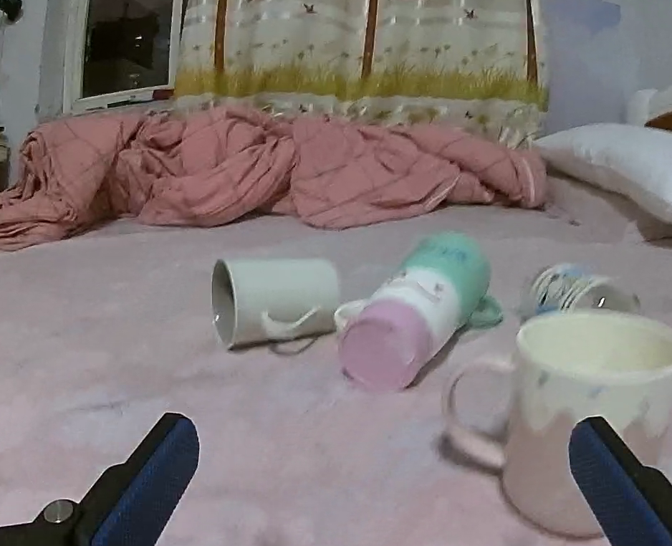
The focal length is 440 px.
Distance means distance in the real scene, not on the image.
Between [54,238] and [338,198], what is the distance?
0.684 meters

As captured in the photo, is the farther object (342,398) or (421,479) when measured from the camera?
(342,398)

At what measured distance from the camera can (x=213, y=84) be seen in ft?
4.142

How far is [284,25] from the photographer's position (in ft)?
3.917

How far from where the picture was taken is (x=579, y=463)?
90 mm

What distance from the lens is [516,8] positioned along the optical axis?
1135 millimetres

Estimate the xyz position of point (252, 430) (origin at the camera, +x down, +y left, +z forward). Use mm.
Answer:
(101, 55, 269)

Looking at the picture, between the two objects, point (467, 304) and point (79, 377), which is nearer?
point (79, 377)

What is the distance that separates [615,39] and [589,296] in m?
1.545

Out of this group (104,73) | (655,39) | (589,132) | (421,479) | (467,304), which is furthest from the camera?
(104,73)

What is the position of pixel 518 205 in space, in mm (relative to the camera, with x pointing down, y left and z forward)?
(-199, -520, 1179)

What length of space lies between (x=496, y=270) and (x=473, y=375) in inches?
12.62

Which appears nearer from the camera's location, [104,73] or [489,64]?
[489,64]

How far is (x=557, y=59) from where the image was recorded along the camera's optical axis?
1.281 meters

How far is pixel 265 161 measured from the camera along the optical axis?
3.434 feet

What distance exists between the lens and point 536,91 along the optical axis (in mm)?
1243

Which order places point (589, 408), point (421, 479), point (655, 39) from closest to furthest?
point (589, 408) < point (421, 479) < point (655, 39)

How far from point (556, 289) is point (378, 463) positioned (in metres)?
0.242

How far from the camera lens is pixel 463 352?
384 mm

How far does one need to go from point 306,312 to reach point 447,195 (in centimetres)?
83.4

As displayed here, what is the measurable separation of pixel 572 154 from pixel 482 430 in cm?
106.9

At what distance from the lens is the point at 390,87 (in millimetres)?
1288

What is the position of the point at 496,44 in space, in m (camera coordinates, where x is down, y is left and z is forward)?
(-0.720, -0.483, 1.175)
